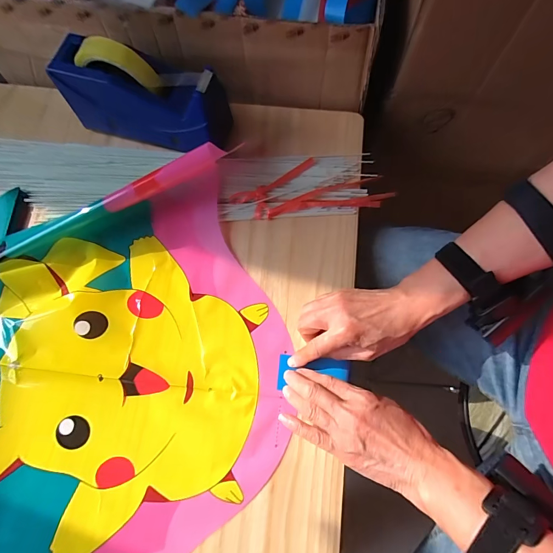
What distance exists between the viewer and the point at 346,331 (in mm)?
326

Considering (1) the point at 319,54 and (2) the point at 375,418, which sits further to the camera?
(1) the point at 319,54

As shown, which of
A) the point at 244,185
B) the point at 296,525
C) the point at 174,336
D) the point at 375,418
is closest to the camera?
the point at 375,418

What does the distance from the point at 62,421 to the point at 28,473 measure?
0.06m

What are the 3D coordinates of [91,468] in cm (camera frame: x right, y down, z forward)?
(-19.5, 20.3, 35.8)

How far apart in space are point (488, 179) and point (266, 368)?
539 mm

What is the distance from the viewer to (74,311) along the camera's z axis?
1.303 ft

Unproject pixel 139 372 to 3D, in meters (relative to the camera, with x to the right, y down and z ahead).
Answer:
(-0.154, 0.108, 0.381)

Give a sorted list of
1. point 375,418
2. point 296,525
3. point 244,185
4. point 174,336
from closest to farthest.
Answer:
point 375,418, point 296,525, point 174,336, point 244,185

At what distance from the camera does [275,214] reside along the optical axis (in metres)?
0.43

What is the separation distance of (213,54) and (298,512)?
558 mm

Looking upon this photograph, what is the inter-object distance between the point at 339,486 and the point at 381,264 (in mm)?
261

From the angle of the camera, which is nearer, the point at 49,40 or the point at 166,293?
the point at 166,293

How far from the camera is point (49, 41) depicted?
0.48 meters

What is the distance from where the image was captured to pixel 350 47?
410 millimetres

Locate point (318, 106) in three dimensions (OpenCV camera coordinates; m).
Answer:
(0.062, -0.253, 0.504)

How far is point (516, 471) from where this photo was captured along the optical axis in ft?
0.96

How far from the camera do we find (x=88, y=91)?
1.351 feet

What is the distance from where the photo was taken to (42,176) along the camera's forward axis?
1.515 ft

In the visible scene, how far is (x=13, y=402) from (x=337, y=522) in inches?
14.51

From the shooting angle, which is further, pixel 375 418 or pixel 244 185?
pixel 244 185

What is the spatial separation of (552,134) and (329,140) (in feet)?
1.12

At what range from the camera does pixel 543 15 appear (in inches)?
14.57
